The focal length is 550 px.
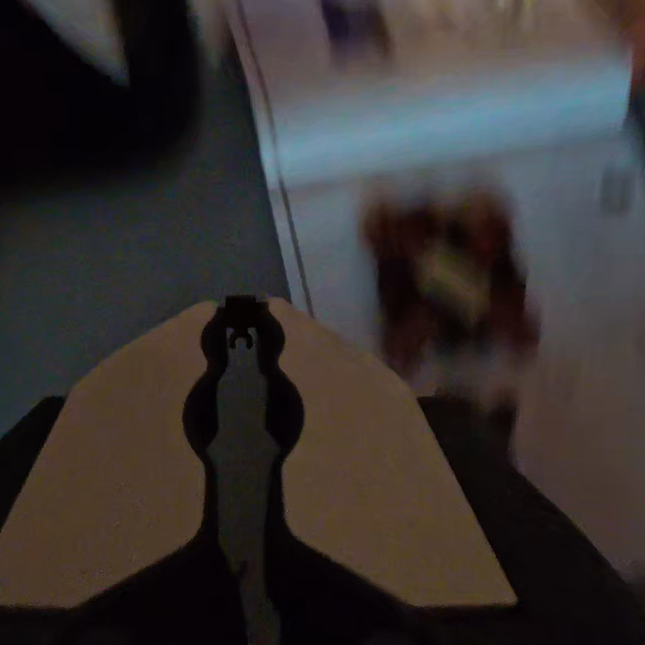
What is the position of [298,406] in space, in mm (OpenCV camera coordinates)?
(-5, 14, 93)

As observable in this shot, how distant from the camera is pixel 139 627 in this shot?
2.52 inches

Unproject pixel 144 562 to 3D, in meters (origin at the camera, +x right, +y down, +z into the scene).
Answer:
(-0.022, 0.029, 0.064)

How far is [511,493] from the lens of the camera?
3.17 inches

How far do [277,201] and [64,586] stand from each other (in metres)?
0.215

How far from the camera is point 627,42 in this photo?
28.4cm

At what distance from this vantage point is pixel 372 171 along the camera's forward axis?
0.267 m

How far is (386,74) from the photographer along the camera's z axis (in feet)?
0.896

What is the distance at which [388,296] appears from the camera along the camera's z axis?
251mm

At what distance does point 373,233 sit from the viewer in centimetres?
25.9

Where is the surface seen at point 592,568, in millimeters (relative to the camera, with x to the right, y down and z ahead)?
(32, 30, 71)

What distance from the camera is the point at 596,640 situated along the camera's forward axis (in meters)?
0.063

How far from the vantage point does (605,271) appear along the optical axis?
27.2cm
